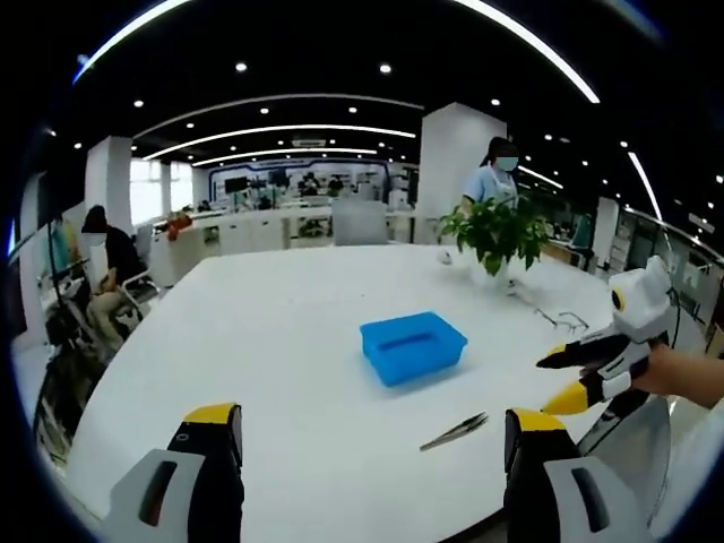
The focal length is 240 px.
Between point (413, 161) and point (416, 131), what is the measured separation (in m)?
1.137

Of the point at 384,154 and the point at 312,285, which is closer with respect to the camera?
the point at 312,285

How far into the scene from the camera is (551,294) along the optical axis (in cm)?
76.6

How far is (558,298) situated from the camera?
0.734 m

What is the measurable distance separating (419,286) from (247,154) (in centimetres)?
593.8

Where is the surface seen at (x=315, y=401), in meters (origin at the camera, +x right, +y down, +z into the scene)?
(-0.092, 0.164, 0.329)

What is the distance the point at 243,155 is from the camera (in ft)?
14.580

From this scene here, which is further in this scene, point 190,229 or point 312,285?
point 190,229

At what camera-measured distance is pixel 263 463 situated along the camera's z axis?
219 millimetres

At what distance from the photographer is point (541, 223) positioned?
0.638m

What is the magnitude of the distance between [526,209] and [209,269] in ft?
3.938

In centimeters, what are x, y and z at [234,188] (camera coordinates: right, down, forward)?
(-319.1, -237.8, 434.9)

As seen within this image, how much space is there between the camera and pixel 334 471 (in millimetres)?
227

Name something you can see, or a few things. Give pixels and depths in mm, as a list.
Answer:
- tweezers (455, 430): 287 mm
- blue container (413, 345): 470 mm
- tabletop (284, 328): 498 mm

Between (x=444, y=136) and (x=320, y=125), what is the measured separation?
95.74 inches

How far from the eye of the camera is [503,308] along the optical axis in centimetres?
64.2

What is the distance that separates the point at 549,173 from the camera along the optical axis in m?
4.015

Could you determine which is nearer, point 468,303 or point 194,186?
point 468,303
